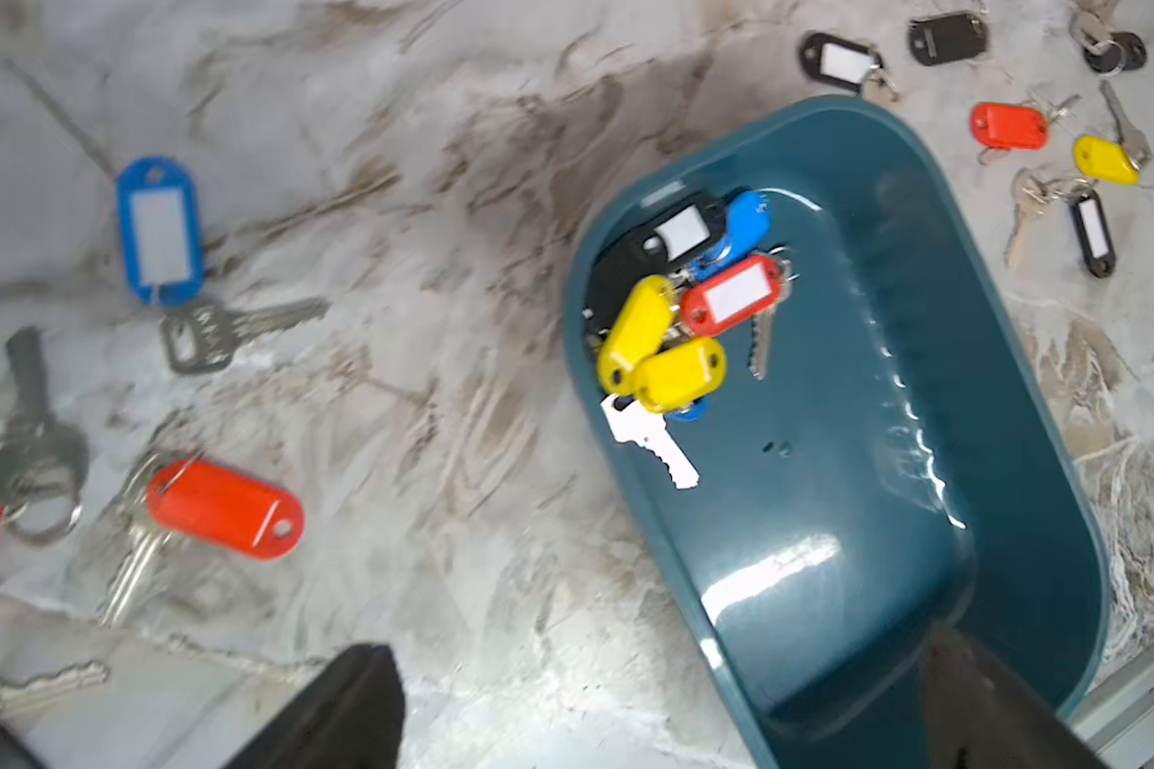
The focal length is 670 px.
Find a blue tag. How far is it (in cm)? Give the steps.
Position in the image: (155, 187)
Endpoints: (152, 158), (168, 306)
Size in pixels = √((168 − 152)² + (306 − 158)²) = 149 px
True size ≈ 4.8 cm
Depth = focal length × true size / size in pixels = 670 × 4.8 / 149 = 21.6 cm
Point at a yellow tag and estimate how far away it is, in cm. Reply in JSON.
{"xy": [1105, 162], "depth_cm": 38.0}
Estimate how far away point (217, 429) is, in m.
0.230
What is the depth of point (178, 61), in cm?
23.6
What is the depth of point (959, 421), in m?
0.301
